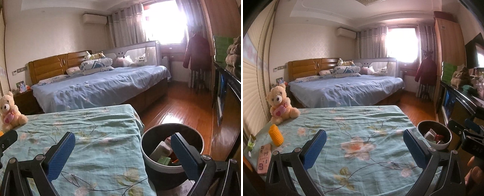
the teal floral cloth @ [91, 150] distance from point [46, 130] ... 26.7 centimeters
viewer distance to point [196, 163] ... 6.0 centimeters
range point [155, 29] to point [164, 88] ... 164.3 centimeters
